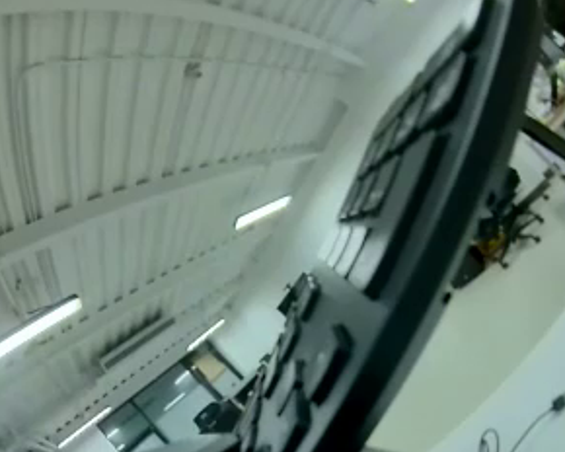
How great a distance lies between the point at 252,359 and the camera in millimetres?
4741

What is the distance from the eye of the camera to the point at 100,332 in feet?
10.206

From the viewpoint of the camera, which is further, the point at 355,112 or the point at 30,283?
the point at 355,112

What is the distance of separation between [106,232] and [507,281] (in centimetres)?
355.3

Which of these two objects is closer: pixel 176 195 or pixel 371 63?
pixel 176 195

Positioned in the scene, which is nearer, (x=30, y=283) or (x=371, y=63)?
(x=30, y=283)

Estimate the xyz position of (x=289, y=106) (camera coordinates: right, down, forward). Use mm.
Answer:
(83, -1428, 3536)

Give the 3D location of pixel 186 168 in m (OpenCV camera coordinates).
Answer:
(-0.937, -0.587, 2.884)

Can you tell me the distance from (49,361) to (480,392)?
3.935 metres

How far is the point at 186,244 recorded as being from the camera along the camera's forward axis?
3.787 m

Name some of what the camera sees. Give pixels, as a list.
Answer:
- cable [560, 402]

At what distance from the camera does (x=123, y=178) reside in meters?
2.328

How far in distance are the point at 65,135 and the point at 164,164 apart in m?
1.000

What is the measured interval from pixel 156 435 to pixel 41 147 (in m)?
4.679

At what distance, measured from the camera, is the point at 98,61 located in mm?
1561

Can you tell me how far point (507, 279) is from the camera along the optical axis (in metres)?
2.149

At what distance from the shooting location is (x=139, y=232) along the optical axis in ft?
9.505

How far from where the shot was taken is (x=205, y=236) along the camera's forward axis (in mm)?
4066
